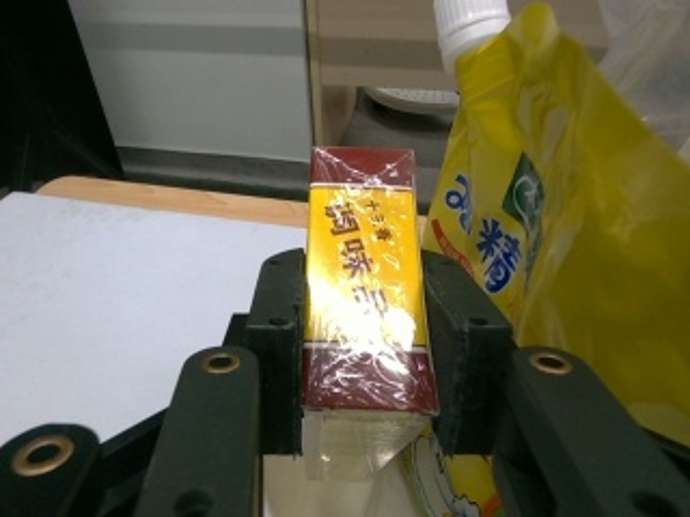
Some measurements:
Is the point at x=337, y=52 nearer the camera than the point at x=210, y=375, or is it the reverse? Format: JSON
Answer: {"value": "point at x=210, y=375"}
Measure the straight-line distance from the point at x=61, y=483 to the point at x=85, y=130. (in m) Format: JSON
Answer: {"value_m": 1.407}
Can you tell how far the point at x=61, y=483 is from the camera in m? Format: JSON
Answer: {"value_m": 0.049}
How far does the camera sit from the point at x=162, y=296 in m? Format: JSON
Answer: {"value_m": 0.335}
How far is the point at x=210, y=375 to the point at x=309, y=42 in m? Format: JSON
Answer: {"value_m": 1.333}
How far away from the viewer does the point at x=339, y=401 sit in m? Format: JSON
Answer: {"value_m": 0.082}
Where along the depth axis is the point at x=309, y=42, counting from the camera in m? Format: JSON
Answer: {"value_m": 1.253}
What's the camera depth reading for the point at x=85, y=130 in m? Format: JSON
Answer: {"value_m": 1.224}
